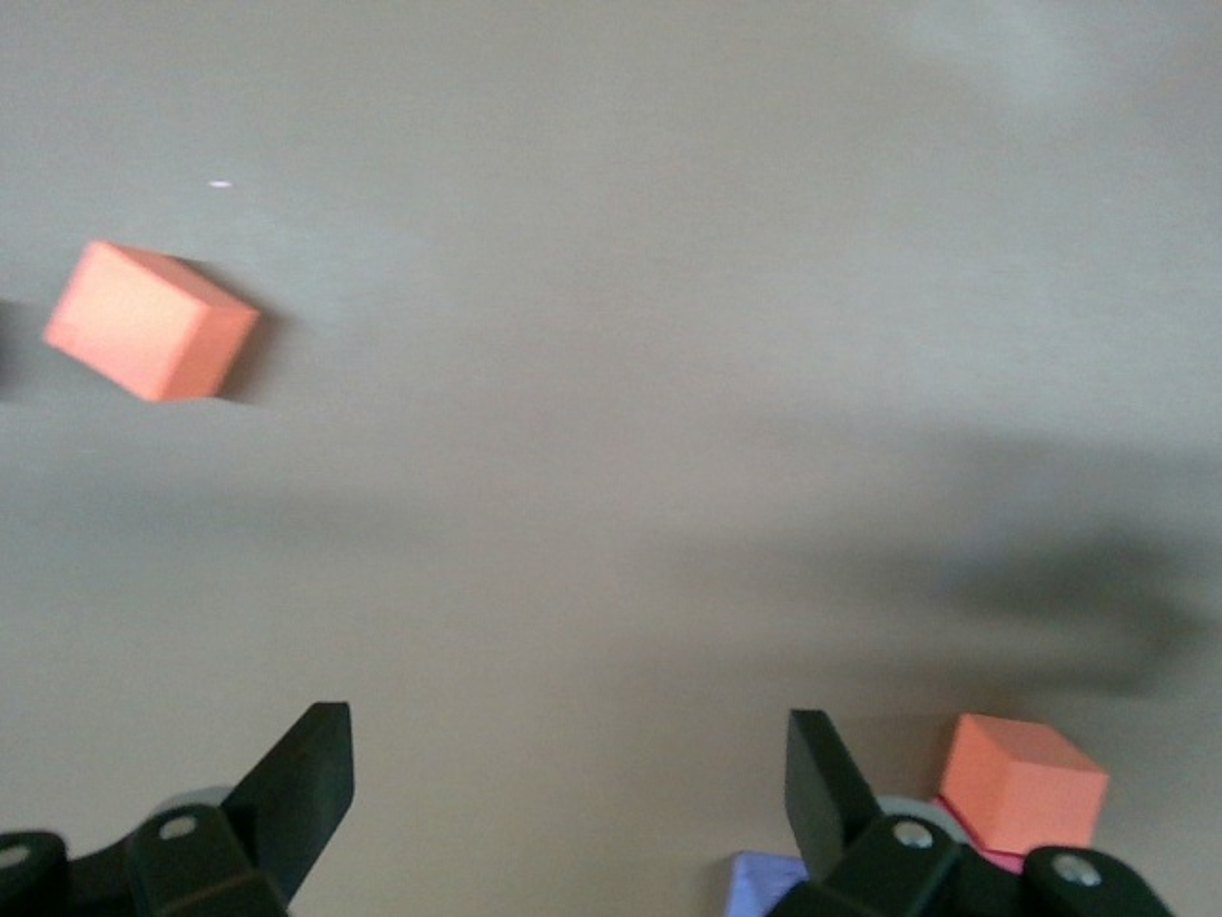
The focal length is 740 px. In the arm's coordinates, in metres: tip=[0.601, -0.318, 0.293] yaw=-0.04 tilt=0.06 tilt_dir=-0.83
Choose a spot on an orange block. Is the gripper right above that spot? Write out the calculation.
Orange block: pixel (138, 316)
Spot straight below the gripper: (580, 504)
Gap right in the picture ≈ -0.226 m
Gap up in the picture ≈ 0.116 m
Picture right, in the arm's axes = (cos(yaw), sin(yaw)) = (cos(-0.04), sin(-0.04)) = (0.999, -0.040)
Picture up, in the arm's axes = (-sin(yaw), cos(yaw)) = (0.040, 0.999)
Move = gap right × picture right + gap up × picture up = -0.226 × (0.999, -0.040) + 0.116 × (0.040, 0.999) = (-0.221, 0.125) m
Target = tip + move = (0.601, -0.318) + (-0.221, 0.125) = (0.380, -0.193) m
Distance to move = √((-0.221)² + 0.125²) = 0.254 m
Lined up (within 0.02 m)? 0.254 ≥ 0.02, so no
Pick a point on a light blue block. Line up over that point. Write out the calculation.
Light blue block: pixel (760, 877)
Spot straight below the gripper: (580, 504)
Gap right in the picture ≈ 0.113 m
Gap up in the picture ≈ -0.252 m
Picture right, in the arm's axes = (cos(yaw), sin(yaw)) = (cos(-0.04), sin(-0.04)) = (0.999, -0.040)
Picture up, in the arm's axes = (-sin(yaw), cos(yaw)) = (0.040, 0.999)
Move = gap right × picture right + gap up × picture up = 0.113 × (0.999, -0.040) + (-0.252) × (0.040, 0.999) = (0.103, -0.256) m
Target = tip + move = (0.601, -0.318) + (0.103, -0.256) = (0.704, -0.574) m
Distance to move = √(0.103² + (-0.256)²) = 0.276 m
Already lined up (within 0.02 m)? 0.276 ≥ 0.02, so no
